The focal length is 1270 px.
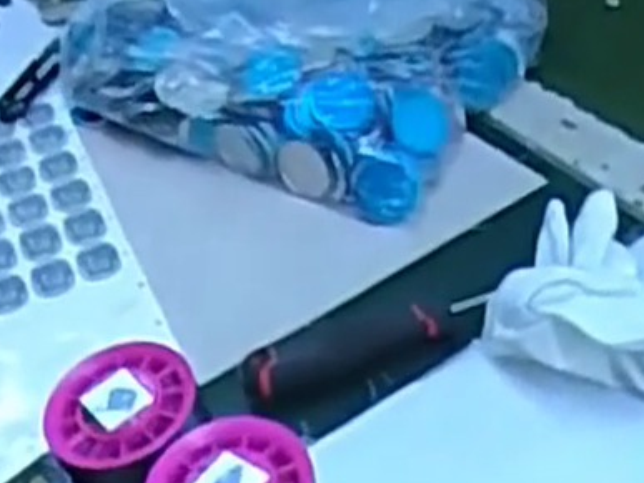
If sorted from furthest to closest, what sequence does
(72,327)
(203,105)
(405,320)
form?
(203,105) → (72,327) → (405,320)

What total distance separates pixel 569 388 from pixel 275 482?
0.140 metres

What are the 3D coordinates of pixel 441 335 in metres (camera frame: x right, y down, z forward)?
(0.050, 0.039, 0.530)

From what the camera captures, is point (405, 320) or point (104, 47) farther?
point (104, 47)

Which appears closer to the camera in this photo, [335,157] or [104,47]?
[335,157]

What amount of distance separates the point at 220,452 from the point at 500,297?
0.419 feet

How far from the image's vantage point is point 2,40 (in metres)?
0.817

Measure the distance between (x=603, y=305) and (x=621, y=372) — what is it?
2.8 cm

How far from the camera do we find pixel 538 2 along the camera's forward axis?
698 mm

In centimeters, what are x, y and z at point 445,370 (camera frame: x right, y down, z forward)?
(5.0, 5.3, 52.3)

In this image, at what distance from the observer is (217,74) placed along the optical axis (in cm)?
65.7

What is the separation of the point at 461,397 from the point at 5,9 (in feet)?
1.539

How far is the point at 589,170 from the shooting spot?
1.997ft

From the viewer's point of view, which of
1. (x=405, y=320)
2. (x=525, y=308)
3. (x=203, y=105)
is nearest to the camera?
(x=525, y=308)

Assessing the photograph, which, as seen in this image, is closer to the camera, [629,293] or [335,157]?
[629,293]

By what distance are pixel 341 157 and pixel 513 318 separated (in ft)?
0.509

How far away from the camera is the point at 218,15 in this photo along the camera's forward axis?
656 millimetres

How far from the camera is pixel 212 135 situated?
0.648m

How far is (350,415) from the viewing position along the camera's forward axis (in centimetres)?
51.2

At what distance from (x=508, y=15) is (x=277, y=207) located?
16.6 centimetres

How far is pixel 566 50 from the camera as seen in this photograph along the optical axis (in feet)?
2.396

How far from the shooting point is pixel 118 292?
595mm

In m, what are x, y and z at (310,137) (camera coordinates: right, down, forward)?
(-0.006, -0.051, 0.617)
